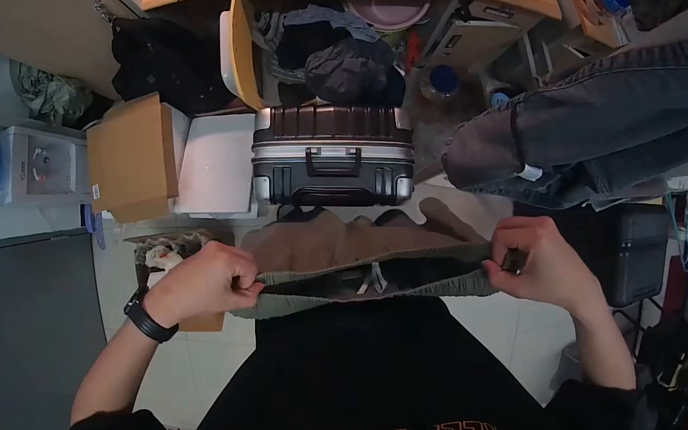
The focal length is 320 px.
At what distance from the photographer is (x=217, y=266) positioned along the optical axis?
31.1 centimetres

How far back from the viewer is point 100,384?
0.244m

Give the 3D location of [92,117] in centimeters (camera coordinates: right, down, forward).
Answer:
(-128.7, -54.4, 123.9)

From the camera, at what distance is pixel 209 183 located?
1.117 meters

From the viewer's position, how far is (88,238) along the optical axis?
4.521ft

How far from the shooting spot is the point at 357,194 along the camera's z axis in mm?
798

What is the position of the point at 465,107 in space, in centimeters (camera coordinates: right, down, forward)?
(56.6, -49.7, 134.8)

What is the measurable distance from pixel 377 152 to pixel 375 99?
0.211 m

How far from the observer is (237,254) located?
1.098ft

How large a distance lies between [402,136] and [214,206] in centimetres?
73.1

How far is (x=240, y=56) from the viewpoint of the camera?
72.1 centimetres

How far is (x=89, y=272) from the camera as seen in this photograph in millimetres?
1392

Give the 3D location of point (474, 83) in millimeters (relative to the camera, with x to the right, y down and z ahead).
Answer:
(602, -604, 1295)

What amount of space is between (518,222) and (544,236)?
32 millimetres

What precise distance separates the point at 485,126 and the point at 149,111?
3.193 ft

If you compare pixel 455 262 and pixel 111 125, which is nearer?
pixel 455 262

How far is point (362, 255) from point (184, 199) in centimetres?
89.3

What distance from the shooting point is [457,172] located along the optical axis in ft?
2.270

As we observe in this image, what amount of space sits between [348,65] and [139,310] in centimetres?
78.0
